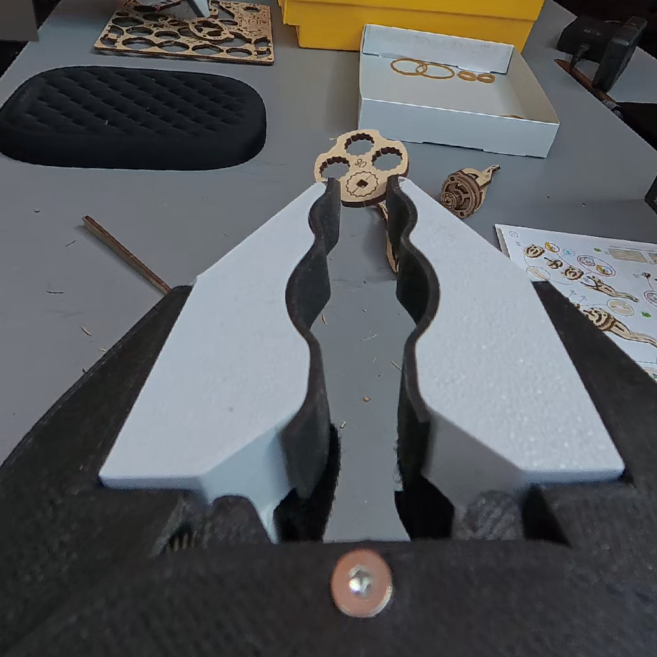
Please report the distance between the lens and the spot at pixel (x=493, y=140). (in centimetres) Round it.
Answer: 40cm
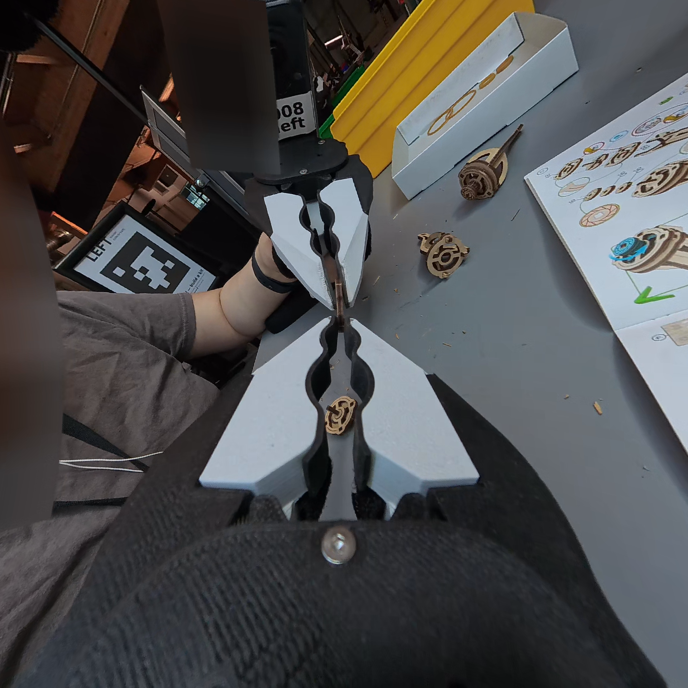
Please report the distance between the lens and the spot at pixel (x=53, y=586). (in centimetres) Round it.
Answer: 23cm
